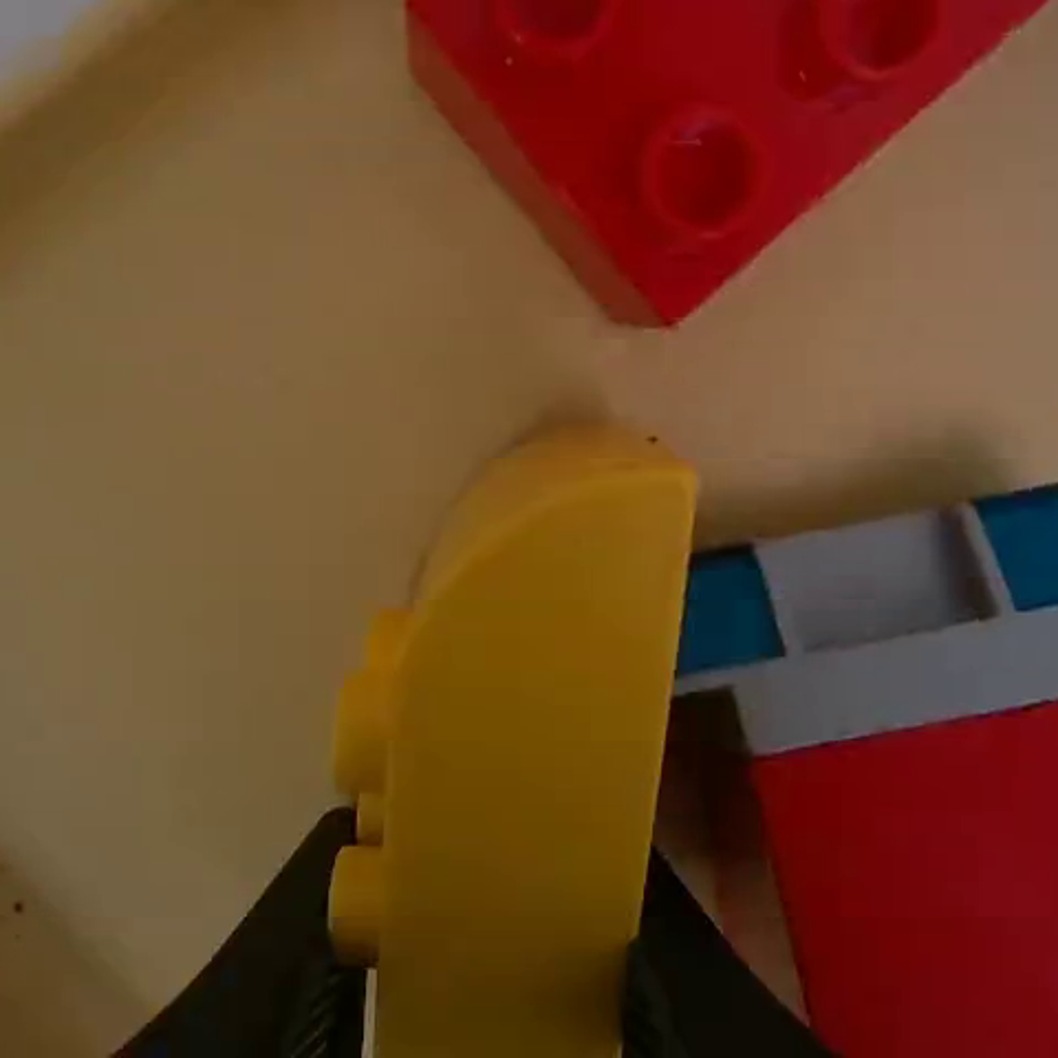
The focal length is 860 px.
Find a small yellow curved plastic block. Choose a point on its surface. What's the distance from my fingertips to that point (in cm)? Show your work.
Where the fingertips would meet: pixel (472, 849), depth ≈ 9.5 cm
Small yellow curved plastic block: pixel (505, 743), depth ≈ 6.5 cm
Ahead = object depth - fingertip depth = 6.5 - 9.5 = -3.0 cm
Right of the fingertips ≈ 0.2 cm
Down from the fingertips ≈ -1.9 cm
Total distance = √(ahead² + right² + down²) = √((-3.0)² + 0.2² + (-1.9)²) = 3.6 cm
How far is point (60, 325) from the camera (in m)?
0.085
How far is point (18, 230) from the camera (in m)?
0.082
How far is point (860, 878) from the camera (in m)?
0.077
